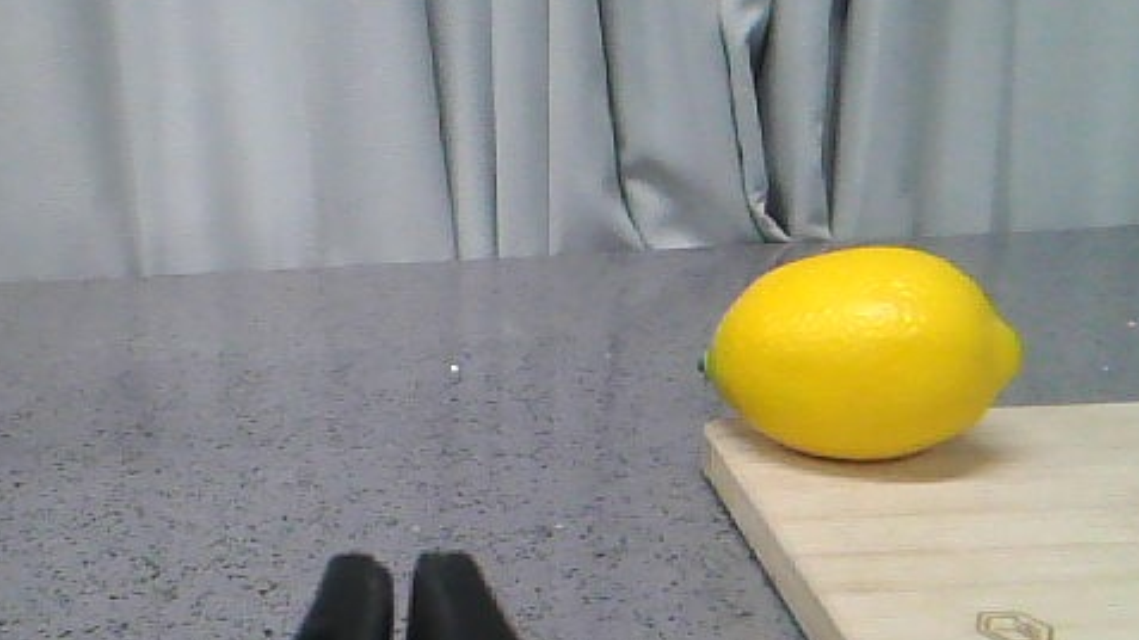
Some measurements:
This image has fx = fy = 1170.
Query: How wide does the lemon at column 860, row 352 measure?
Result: 7.3 cm
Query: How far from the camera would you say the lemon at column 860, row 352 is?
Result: 34.7 cm
